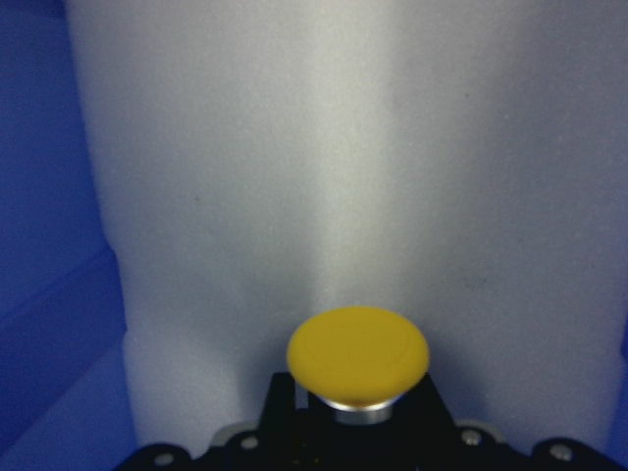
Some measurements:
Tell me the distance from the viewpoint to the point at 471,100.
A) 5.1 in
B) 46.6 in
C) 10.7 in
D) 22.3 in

A

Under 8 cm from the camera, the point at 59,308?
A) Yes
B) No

B

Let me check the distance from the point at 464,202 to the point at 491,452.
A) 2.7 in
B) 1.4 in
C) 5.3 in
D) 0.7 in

A

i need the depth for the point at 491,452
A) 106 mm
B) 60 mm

A

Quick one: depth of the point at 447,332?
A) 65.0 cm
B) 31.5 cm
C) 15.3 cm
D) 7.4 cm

C

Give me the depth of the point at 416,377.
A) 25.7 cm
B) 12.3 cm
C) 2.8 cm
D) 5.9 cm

B

